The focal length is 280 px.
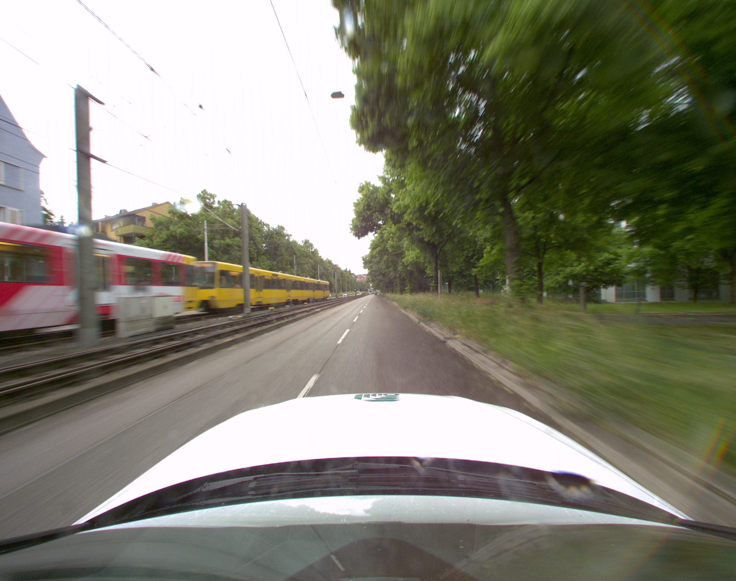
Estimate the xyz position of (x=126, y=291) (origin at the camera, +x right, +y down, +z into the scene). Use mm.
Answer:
(-10160, 111, 11348)

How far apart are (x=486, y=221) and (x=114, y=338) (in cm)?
1242

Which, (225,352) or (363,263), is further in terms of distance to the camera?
(363,263)

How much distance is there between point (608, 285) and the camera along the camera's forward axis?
26.0m

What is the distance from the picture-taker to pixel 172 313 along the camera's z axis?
11.6 meters

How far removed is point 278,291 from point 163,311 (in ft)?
53.3

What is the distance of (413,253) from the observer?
2057 cm

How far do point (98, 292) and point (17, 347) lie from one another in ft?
7.47

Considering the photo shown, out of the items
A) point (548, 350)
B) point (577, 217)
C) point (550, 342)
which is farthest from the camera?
point (577, 217)

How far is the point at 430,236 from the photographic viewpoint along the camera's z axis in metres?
12.0

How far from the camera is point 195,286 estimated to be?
599 inches

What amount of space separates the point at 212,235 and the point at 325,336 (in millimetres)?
38204

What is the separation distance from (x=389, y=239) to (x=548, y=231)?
1306cm

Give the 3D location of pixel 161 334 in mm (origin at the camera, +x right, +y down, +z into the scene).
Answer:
(-7600, 1639, 9918)

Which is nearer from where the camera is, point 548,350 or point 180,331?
point 548,350

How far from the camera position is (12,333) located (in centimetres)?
782

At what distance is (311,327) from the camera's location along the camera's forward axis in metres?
11.6

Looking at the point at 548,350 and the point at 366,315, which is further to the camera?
the point at 366,315

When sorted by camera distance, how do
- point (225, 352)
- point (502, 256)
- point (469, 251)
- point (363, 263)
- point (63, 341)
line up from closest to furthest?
point (225, 352)
point (63, 341)
point (502, 256)
point (469, 251)
point (363, 263)

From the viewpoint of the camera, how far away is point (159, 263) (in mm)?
15176

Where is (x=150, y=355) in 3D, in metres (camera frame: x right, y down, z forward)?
(-5.09, 1.51, 6.30)

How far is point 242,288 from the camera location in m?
20.4

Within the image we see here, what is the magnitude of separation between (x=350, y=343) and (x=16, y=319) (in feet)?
31.0
